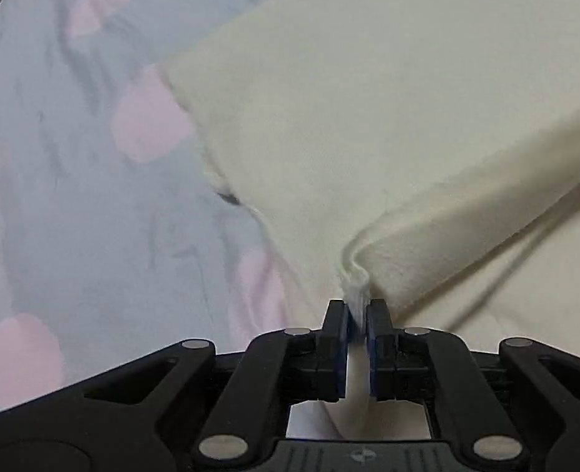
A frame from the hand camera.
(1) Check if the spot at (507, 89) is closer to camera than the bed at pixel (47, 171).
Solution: yes
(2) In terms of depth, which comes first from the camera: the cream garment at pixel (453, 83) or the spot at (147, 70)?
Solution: cream garment at pixel (453, 83)
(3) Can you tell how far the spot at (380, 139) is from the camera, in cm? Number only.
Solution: 20.9
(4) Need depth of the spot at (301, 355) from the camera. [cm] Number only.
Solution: 10.9
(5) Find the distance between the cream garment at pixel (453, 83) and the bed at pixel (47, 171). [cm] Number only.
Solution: 25.7
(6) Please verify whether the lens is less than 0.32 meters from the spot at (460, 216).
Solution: yes
